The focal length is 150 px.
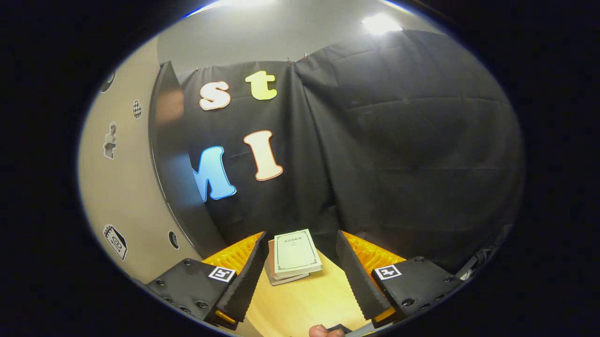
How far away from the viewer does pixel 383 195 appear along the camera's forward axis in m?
0.665

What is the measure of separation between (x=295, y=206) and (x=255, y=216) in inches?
10.03

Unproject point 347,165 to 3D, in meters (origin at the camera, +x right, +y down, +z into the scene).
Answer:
(0.254, -0.043, 0.784)

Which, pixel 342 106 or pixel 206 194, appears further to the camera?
pixel 342 106

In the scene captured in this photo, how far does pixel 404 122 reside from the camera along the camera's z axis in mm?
514

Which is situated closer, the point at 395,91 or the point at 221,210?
the point at 395,91

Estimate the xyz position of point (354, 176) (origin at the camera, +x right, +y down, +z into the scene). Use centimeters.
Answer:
(29.2, 2.4, 76.7)

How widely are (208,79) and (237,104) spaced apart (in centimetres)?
29.0

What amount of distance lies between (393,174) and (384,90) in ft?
1.535

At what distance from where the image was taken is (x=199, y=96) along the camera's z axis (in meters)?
0.573

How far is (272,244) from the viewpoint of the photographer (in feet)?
1.950

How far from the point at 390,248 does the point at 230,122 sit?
1.210 m

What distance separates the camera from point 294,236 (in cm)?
59.0

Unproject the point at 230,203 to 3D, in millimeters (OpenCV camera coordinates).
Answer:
(-365, 186, 697)

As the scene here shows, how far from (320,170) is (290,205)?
302 mm

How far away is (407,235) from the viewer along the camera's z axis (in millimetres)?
574

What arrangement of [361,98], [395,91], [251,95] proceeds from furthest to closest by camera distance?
1. [251,95]
2. [361,98]
3. [395,91]

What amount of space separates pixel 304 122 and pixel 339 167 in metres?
0.376

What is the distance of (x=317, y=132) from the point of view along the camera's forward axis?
85.8 cm

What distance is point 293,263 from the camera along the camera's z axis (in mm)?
428

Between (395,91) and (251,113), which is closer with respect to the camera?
(395,91)

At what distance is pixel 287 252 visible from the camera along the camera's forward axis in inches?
19.50

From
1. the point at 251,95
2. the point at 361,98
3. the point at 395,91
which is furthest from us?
the point at 251,95
